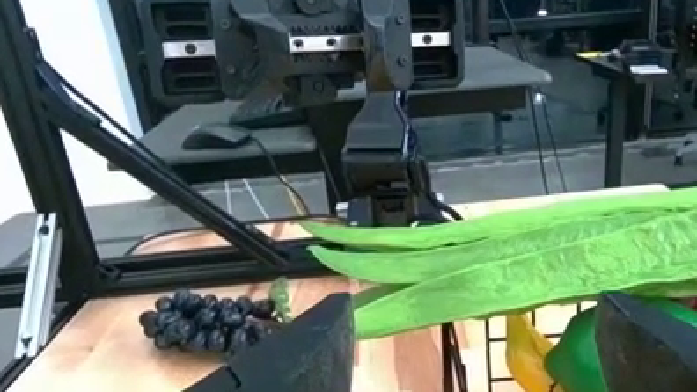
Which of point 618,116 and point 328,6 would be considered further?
point 618,116

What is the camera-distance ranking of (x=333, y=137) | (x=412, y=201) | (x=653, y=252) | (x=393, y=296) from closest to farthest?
1. (x=653, y=252)
2. (x=393, y=296)
3. (x=412, y=201)
4. (x=333, y=137)

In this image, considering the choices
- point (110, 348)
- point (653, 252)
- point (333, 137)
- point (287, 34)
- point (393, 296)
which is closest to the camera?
point (653, 252)

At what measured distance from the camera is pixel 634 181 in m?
2.855

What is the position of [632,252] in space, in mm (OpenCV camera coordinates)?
(130, 26, 245)

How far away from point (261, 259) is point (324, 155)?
1.147 feet

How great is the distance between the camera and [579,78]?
3.429 m

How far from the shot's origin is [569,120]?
11.480 ft

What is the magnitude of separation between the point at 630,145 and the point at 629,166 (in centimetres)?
30.6

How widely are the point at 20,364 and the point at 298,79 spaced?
16.94 inches

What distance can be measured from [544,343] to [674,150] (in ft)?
11.078

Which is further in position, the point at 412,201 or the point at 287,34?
the point at 412,201

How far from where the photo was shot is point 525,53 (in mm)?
3467

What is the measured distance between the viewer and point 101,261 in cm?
70.3

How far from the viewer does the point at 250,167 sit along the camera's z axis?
3.259 ft

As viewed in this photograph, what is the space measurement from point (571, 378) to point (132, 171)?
524 millimetres

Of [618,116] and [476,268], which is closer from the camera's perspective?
[476,268]

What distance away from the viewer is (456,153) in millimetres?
3591

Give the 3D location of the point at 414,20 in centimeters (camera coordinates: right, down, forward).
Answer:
(4.1, -10.6, 34.4)

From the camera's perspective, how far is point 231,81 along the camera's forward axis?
1.111 ft

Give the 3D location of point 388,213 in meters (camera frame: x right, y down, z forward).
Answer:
(0.048, 0.021, 0.660)

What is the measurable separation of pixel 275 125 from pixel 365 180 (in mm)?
470

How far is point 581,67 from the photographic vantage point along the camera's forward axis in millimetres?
3413
